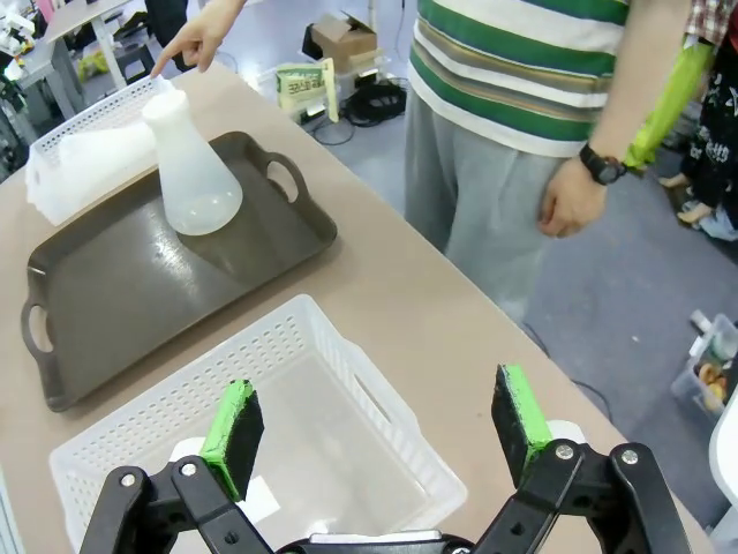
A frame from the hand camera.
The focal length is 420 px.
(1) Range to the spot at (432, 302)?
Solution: Roughly 43.4 cm.
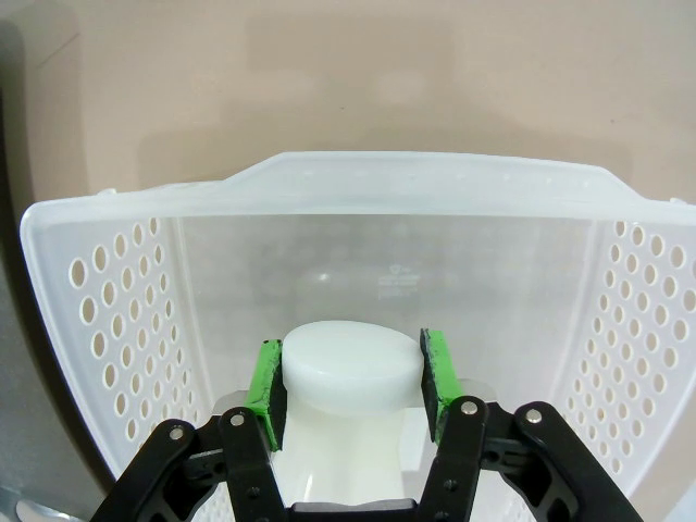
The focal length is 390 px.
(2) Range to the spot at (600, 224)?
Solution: Roughly 15.4 cm.
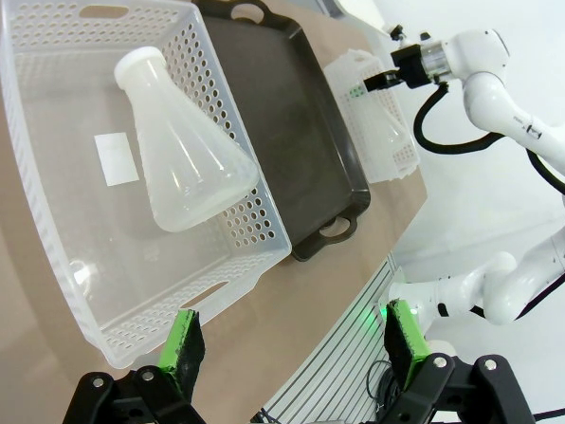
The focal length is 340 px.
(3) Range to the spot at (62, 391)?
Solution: Roughly 20.6 cm.
